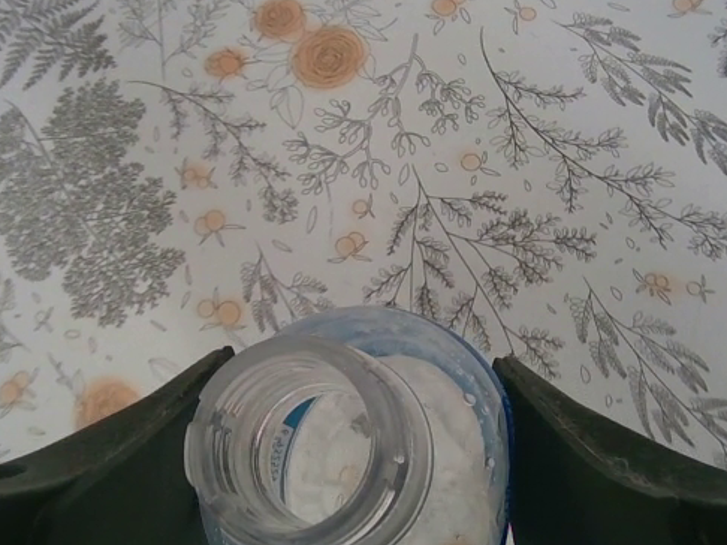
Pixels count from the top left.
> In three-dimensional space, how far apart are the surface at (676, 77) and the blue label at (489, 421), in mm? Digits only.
235
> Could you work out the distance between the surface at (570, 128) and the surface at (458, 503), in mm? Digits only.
215
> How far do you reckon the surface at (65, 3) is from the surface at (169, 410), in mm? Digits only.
343
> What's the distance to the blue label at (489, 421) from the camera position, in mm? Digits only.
112
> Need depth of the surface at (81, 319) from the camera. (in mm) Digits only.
275
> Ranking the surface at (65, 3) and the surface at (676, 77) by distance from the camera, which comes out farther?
surface at (65, 3)
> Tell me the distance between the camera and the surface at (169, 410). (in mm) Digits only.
102
